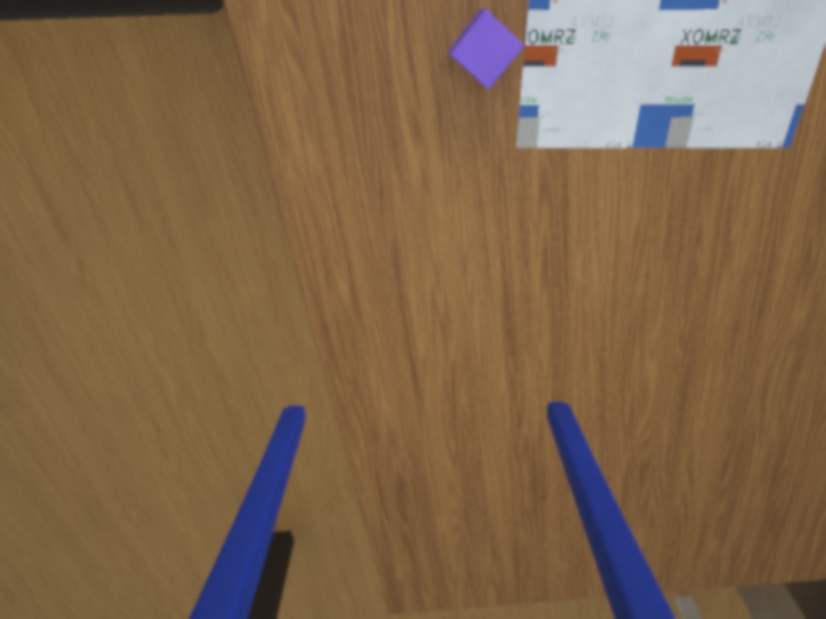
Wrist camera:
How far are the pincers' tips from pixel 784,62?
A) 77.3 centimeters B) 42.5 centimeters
B
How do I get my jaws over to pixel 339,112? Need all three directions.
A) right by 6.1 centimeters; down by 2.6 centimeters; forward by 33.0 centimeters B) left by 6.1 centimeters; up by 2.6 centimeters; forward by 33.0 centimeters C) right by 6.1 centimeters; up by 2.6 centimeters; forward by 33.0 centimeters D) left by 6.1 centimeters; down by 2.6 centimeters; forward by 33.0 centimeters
B
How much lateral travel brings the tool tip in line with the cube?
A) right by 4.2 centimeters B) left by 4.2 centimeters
A
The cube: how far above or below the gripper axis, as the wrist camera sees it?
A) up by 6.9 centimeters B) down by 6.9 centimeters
A
